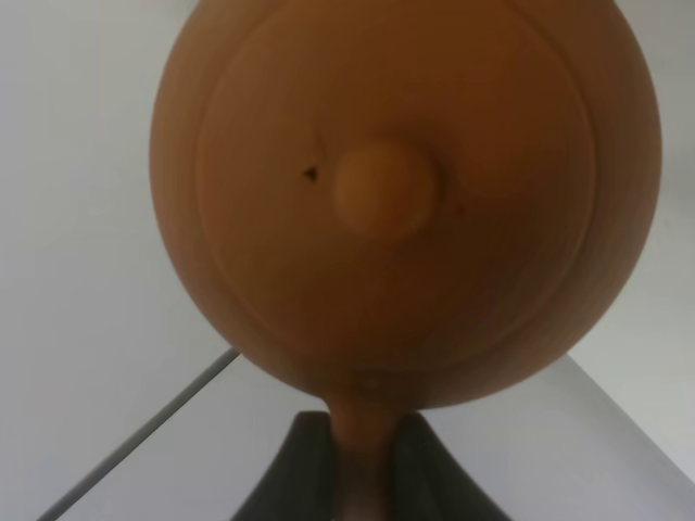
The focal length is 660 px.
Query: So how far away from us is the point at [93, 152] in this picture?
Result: 23.7 cm
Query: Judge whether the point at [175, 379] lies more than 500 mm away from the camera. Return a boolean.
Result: false
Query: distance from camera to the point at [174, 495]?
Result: 26.2 cm
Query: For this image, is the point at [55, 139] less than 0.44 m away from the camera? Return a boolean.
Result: true
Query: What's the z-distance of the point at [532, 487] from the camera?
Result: 24.5 cm
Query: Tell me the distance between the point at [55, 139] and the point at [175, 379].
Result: 9.9 cm
